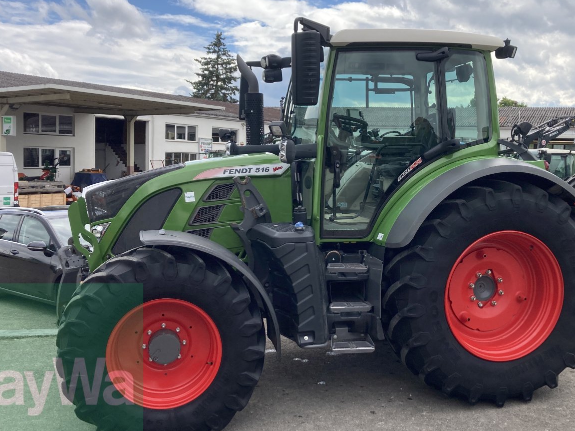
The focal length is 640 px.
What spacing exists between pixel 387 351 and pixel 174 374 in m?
2.45

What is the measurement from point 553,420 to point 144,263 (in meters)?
2.95

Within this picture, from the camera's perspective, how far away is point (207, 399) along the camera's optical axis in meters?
4.11

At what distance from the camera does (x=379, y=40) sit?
455cm

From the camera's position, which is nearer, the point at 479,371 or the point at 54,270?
the point at 479,371

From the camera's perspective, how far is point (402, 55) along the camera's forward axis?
4.67 m

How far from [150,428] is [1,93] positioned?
2164 cm

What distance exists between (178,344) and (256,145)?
1.79 meters

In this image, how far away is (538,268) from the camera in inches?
189

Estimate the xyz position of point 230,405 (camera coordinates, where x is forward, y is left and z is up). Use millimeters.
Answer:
(4138, 363, -1222)

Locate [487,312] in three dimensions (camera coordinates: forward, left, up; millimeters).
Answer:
(4780, -1509, -735)

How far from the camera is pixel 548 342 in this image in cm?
466

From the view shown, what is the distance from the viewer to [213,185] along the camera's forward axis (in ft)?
15.2

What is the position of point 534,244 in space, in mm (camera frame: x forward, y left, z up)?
(4648, -1823, -214)

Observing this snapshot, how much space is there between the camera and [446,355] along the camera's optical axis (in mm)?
4440

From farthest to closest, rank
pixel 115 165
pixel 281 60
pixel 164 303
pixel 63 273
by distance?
pixel 115 165 → pixel 63 273 → pixel 281 60 → pixel 164 303

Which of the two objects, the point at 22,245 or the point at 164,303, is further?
the point at 22,245

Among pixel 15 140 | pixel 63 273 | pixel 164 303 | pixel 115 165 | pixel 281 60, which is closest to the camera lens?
pixel 164 303

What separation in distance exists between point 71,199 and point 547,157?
1389cm

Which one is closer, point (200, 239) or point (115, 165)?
point (200, 239)

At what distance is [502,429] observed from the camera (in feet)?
13.8

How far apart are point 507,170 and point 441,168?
0.48m

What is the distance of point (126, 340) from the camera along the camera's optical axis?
4188 millimetres
